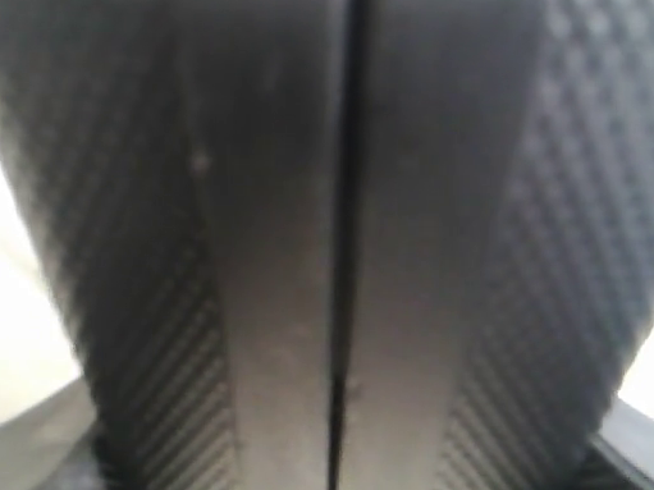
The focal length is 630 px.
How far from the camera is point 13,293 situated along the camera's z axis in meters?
0.232

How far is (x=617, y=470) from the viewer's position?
69mm

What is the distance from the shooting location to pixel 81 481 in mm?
65

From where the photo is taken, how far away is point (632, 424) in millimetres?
81

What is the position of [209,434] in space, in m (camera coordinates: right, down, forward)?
(-0.014, 0.023, 0.078)

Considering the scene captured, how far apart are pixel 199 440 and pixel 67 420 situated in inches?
0.63

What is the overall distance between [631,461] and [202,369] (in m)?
0.048

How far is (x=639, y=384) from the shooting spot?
0.473 m

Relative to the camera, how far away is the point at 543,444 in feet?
0.253

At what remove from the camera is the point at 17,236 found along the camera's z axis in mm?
241

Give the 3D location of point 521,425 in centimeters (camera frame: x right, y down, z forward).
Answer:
(2.2, 2.1, 7.4)

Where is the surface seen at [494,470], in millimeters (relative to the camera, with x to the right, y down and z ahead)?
(20, 27, 80)

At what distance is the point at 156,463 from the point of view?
8.1 cm

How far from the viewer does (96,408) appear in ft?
0.251

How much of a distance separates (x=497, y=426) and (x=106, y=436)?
45 millimetres

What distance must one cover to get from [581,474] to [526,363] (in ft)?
0.056

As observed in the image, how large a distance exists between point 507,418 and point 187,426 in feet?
0.123
